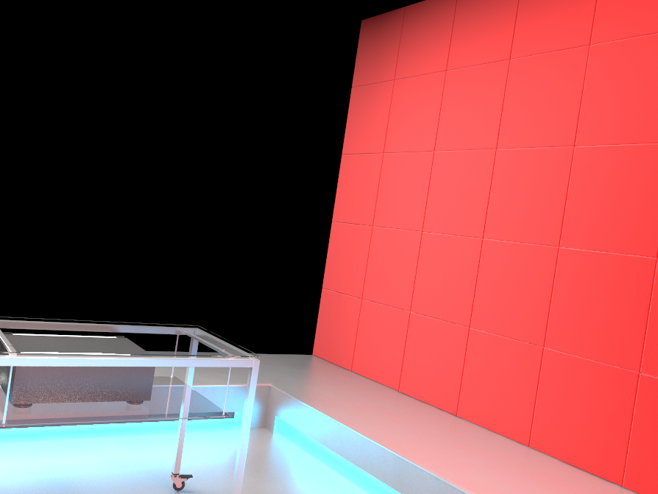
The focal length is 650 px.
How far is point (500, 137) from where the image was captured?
11.7 ft

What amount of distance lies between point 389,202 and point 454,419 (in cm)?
148

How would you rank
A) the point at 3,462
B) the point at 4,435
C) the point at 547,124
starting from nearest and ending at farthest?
the point at 3,462 → the point at 4,435 → the point at 547,124

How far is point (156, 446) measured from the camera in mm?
3200

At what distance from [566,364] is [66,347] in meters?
2.23

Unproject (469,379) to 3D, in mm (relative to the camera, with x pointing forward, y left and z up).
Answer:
(3564, -774, -727)

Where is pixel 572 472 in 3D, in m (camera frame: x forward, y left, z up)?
(2.90, -1.09, -1.01)

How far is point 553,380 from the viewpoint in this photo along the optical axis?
10.3 feet

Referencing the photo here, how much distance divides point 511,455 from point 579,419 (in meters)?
0.35

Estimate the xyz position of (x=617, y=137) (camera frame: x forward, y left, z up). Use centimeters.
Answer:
(299, -134, 51)

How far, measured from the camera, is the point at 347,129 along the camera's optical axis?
4.80 m

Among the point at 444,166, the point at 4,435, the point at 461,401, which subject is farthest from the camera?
the point at 444,166

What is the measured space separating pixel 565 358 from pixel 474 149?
1.30 meters

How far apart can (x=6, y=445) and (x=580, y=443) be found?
8.52 feet

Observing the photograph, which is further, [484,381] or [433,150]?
[433,150]

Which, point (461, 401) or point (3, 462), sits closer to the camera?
point (3, 462)

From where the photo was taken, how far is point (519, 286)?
3.36m

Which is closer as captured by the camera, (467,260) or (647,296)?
(647,296)

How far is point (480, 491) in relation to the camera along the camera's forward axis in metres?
2.50

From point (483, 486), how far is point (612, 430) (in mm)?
721

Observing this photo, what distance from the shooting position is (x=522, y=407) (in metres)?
3.26

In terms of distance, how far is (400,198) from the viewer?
4225 mm

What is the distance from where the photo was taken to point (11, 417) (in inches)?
75.3
